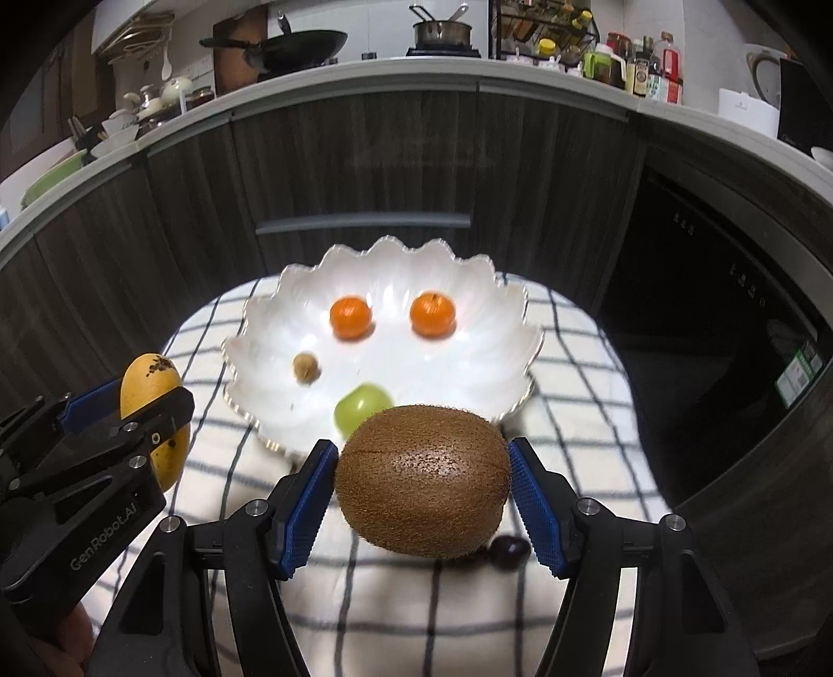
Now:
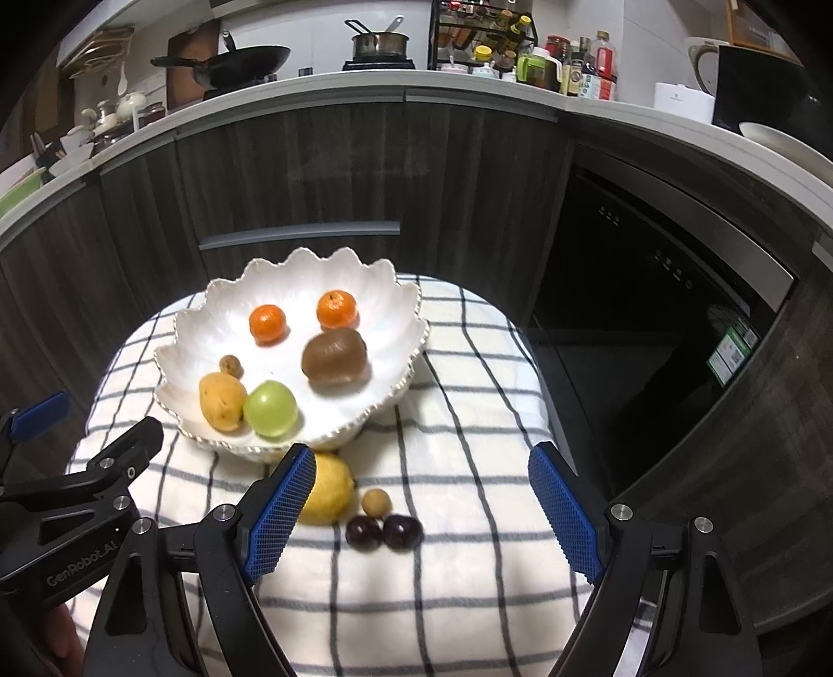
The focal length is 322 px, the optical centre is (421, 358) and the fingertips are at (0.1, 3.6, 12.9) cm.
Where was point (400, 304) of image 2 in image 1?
[502, 306]
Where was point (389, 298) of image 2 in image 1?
[488, 297]
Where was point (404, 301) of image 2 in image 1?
[507, 303]
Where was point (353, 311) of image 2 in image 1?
[453, 311]
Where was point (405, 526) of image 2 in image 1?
[517, 546]
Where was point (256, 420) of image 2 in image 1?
[351, 428]
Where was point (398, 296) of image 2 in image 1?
[499, 297]
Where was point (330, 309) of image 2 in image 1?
[427, 308]
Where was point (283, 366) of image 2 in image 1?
[369, 365]
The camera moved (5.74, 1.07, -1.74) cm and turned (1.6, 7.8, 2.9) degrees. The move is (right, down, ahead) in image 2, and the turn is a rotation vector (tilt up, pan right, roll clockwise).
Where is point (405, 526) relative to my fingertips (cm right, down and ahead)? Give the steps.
Same point in image 1: (517, 546)
Lens distortion: too large to triangulate
Estimated depth ≈ 20.5 cm
Right of the camera ≈ -1.1 cm
Down from the camera ≈ 11.8 cm
Offset = (right, down, depth) - fingertips = (-1.1, 11.8, 20.5) - (0.1, 3.6, 12.9) = (-1.2, 8.2, 7.6) cm
Would closing now pinch that exact spot? no
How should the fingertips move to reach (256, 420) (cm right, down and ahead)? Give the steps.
Same point in image 1: (351, 428)
Lens distortion: too large to triangulate
Estimated depth ≈ 24.1 cm
Right of the camera ≈ -13.8 cm
Down from the camera ≈ 5.2 cm
Offset = (right, down, depth) - fingertips = (-13.8, 5.2, 24.1) - (0.1, 3.6, 12.9) = (-13.9, 1.6, 11.2) cm
Would closing now pinch that exact spot? no
